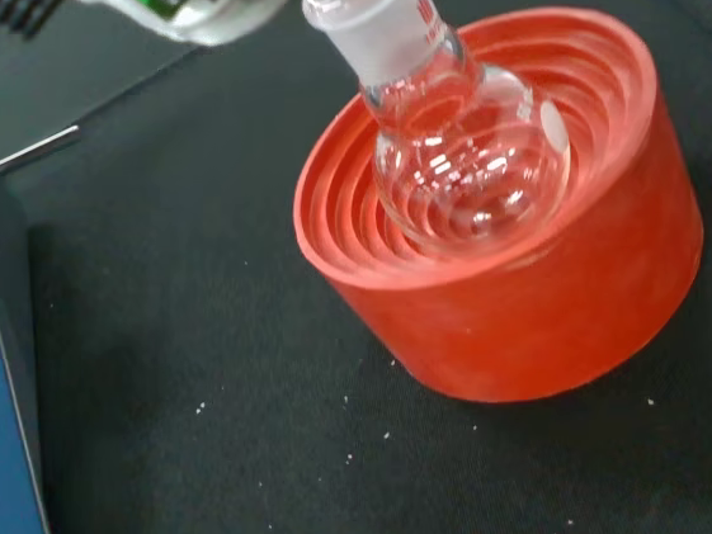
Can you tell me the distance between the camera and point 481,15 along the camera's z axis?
317mm

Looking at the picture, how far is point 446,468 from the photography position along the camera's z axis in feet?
0.63

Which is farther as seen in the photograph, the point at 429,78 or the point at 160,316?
the point at 160,316

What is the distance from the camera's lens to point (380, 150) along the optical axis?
0.20 m

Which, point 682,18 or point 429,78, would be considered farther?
point 682,18

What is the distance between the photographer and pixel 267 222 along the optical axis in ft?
0.98

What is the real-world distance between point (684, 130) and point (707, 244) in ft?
0.14

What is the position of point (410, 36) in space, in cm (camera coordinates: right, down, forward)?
(1.2, -5.1, 17.1)

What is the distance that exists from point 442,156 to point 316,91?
0.564 ft

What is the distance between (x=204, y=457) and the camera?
0.24m

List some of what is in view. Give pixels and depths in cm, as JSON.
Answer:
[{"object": "flask", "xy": [461, 145], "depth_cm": 18.4}, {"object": "red ribbed stand", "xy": [519, 270], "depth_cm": 15.7}]

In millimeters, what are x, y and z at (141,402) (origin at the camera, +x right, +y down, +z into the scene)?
(-73, 46, 267)

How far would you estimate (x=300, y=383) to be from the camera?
0.24 m

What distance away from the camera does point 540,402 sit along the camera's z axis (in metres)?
0.19

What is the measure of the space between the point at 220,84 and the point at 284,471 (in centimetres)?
24.1

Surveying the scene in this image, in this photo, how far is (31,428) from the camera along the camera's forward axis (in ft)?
0.86

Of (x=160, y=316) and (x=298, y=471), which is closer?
(x=298, y=471)
